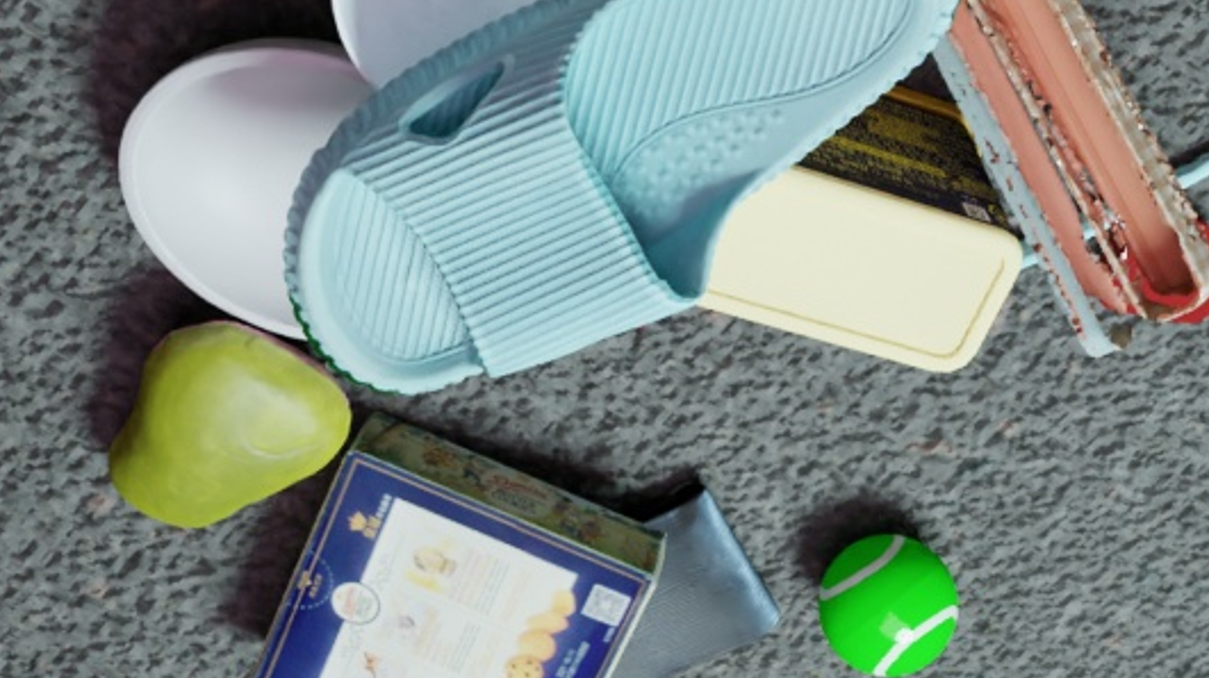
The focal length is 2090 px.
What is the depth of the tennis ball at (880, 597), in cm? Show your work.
Opposite edges: (888, 533), (888, 677)
Physical size ≈ 6.7 cm
Size in pixels = 677 - 533 = 144 px
Distance = focal length × physical size / size in pixels = 2090 × 6.7 / 144 = 97.2 cm
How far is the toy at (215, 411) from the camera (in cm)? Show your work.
Opposite edges: (120, 428), (351, 427)
Physical size ≈ 9.7 cm
Size in pixels = √((351 - 120)² + (428 - 427)²) = 231 px
Distance = focal length × physical size / size in pixels = 2090 × 9.7 / 231 = 87.8 cm
